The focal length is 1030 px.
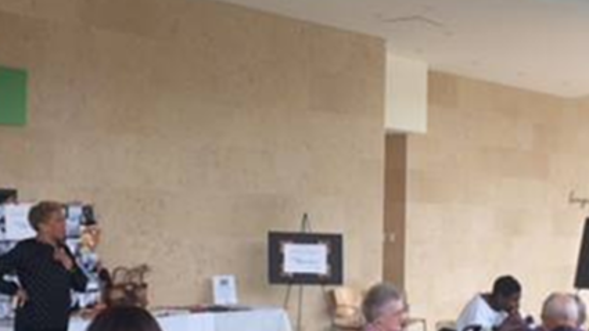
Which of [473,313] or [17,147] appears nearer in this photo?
[473,313]

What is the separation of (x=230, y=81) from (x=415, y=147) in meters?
4.52

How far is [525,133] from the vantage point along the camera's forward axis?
1596 cm

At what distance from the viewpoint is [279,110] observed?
1059 centimetres

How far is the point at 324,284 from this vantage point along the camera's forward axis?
10.5m

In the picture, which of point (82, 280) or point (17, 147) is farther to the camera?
point (17, 147)

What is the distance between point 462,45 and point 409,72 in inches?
51.5

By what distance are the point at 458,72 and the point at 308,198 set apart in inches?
173

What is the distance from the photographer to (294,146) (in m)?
10.8

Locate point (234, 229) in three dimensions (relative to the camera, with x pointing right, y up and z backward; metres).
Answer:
(-0.59, -0.63, -10.14)

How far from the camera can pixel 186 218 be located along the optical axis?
31.7ft

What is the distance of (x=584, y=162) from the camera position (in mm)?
17321

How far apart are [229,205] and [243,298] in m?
0.93

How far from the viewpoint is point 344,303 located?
11.1 metres

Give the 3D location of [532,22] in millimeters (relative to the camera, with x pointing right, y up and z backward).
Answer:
(2437, 1454, -10600)

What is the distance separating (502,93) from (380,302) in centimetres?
1124

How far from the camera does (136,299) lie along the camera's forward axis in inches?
320

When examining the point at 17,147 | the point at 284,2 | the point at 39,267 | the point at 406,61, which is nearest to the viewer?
the point at 39,267

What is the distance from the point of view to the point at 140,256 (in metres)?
9.24

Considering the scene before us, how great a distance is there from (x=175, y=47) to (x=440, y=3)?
2510 mm

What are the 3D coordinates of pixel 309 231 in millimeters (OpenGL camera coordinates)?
(161, -701, -10804)

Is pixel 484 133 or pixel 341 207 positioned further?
pixel 484 133

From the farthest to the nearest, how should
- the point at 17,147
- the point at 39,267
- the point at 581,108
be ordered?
the point at 581,108 → the point at 17,147 → the point at 39,267
